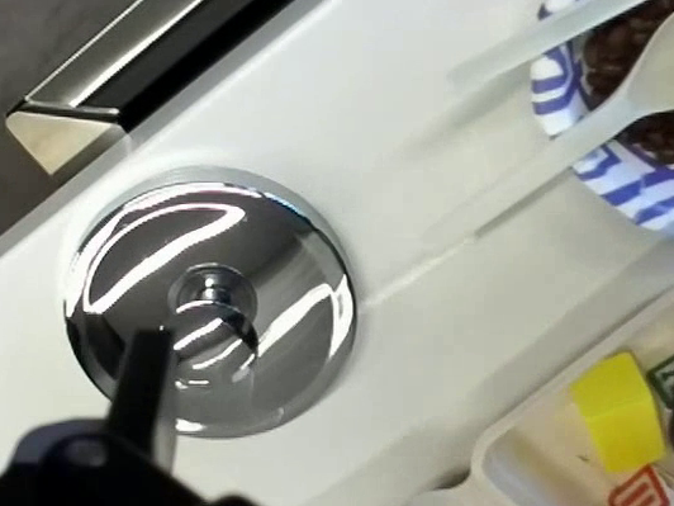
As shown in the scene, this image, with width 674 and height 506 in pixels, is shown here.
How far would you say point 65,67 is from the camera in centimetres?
41.5

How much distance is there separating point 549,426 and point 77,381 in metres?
0.22

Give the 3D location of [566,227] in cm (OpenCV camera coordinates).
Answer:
(9.8, -1.1, 41.0)

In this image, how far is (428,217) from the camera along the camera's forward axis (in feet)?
1.33

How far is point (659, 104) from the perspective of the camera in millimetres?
363

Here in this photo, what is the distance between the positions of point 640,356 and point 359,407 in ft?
0.42

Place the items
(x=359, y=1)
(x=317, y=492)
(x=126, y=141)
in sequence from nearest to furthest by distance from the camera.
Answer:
(x=359, y=1), (x=126, y=141), (x=317, y=492)

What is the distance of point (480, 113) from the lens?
0.39 m

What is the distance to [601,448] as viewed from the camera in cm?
44.6

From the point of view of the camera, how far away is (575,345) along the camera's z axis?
438 mm

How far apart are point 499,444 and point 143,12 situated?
0.835 feet

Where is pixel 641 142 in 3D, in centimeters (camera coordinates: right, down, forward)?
(12.0, -4.4, 38.5)

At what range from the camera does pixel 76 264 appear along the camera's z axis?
0.40 m

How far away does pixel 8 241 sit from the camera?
0.41 m

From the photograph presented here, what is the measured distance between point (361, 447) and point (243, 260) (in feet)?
0.40

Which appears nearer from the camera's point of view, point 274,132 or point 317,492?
point 274,132

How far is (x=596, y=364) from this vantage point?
43.0 cm

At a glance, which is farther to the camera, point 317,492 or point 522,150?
point 317,492

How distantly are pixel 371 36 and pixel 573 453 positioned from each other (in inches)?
8.66

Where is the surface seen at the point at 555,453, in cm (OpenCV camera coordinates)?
(10.2, 9.4, 44.8)

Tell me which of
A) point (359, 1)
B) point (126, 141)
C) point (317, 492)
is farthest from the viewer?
point (317, 492)

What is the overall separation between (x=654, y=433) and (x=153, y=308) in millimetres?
236

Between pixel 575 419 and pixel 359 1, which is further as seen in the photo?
pixel 575 419
